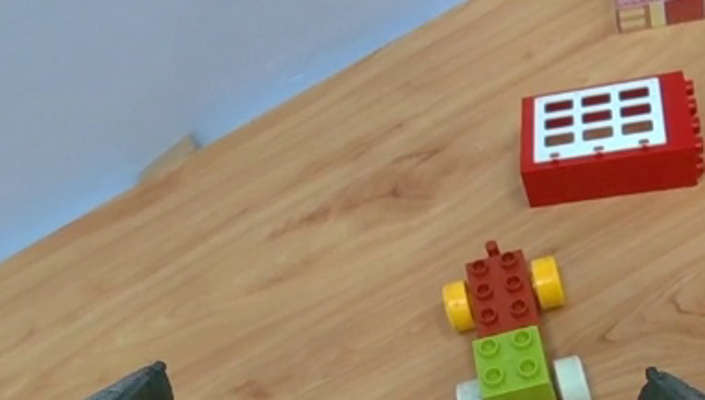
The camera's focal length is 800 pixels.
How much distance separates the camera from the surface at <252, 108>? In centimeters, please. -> The depth is 65.4 cm.
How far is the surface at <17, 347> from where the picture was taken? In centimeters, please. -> 56.4 cm.
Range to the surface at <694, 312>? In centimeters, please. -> The camera is 39.0 cm from the surface at <694, 312>.
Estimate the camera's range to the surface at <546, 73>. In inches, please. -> Maybe 21.9 in.
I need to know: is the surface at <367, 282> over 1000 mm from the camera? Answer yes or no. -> no
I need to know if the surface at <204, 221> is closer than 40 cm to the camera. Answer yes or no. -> no
